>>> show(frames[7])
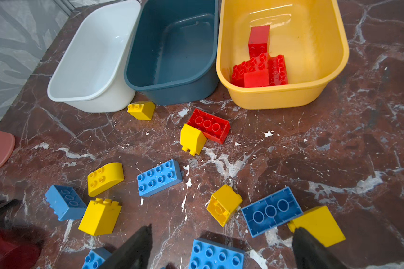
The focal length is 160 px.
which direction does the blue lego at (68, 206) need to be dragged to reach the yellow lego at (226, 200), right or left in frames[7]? right
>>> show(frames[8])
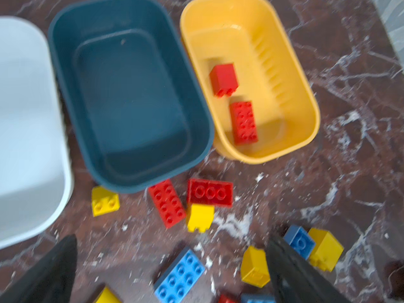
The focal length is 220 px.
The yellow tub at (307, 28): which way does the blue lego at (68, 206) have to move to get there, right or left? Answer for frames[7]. right
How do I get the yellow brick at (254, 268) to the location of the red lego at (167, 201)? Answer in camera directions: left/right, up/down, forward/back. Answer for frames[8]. left 0.115 meters, up 0.078 meters, forward 0.012 meters
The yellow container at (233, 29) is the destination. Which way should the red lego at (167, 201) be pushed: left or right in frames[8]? right
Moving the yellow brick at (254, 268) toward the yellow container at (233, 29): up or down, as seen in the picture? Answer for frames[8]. up
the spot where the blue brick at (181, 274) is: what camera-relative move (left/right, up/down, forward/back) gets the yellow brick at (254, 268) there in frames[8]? left 0.096 meters, down 0.001 meters, back 0.011 meters
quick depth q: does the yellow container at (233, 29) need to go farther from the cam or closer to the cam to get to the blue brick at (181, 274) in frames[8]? closer
